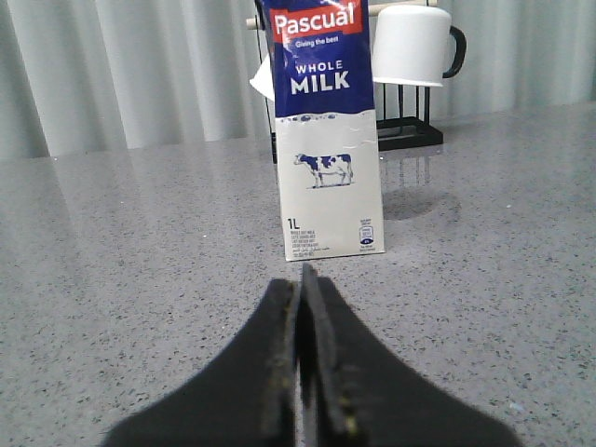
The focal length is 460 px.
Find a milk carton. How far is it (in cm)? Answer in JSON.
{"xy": [326, 130], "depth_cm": 29.9}
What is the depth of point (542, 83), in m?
0.766
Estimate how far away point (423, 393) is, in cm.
6.6
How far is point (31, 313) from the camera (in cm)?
31.2
